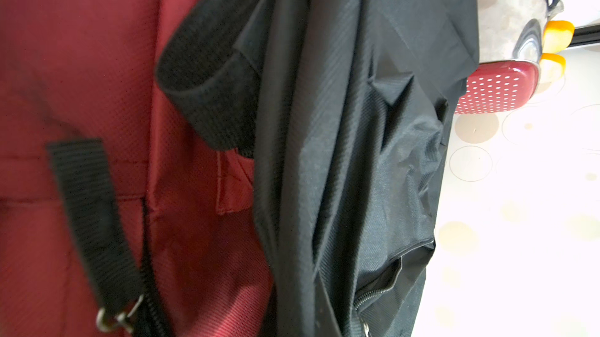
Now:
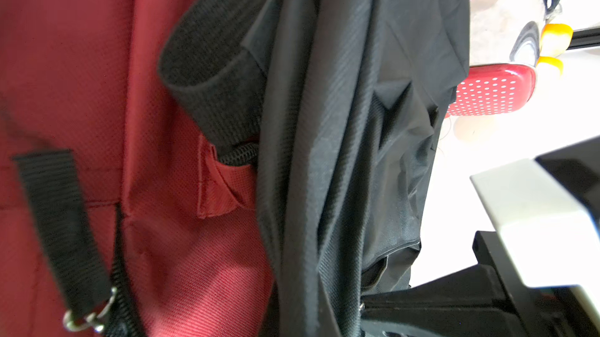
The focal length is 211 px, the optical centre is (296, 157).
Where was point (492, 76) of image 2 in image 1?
[496, 73]
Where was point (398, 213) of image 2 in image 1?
[409, 212]
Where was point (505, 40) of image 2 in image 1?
[508, 37]
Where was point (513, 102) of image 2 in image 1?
[516, 99]
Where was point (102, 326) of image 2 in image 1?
[131, 326]
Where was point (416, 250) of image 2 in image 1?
[430, 249]
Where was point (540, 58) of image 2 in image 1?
[542, 55]
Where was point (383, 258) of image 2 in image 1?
[397, 259]
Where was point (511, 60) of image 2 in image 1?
[514, 57]
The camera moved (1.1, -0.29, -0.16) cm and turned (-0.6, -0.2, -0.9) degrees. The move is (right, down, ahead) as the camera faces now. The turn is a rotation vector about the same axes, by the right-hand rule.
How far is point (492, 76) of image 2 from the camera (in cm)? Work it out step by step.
Match in image 1: (496, 73)
Lens distortion: small
Without the rotation = (496, 73) rotated by (0.6, 0.2, 0.9) degrees = (500, 73)
Shift in x = 500 - 492 = 8 px, too small to triangulate
Depth ≈ 39.0 cm
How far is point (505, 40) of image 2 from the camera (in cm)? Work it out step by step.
Match in image 1: (508, 37)
Lens distortion: small, but non-square pixels can throw off triangulation
Depth ≈ 38.2 cm
